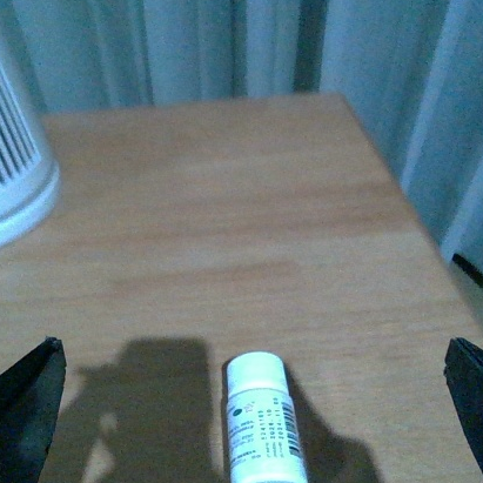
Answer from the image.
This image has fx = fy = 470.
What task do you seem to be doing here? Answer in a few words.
Probably picking up the small white cylinder
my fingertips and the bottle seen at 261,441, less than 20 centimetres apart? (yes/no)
yes
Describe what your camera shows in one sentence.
A small white cylinder with dark printing is on a brown wooden surface between two black gripper fingers, with a white ribbed object at the left and blue curtain-like fabric behind.
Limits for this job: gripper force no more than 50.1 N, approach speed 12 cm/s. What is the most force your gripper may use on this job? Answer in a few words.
50.1 N
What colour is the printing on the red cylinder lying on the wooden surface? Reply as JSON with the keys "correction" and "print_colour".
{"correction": "the cylinder is white, not red", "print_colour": "dark blue"}
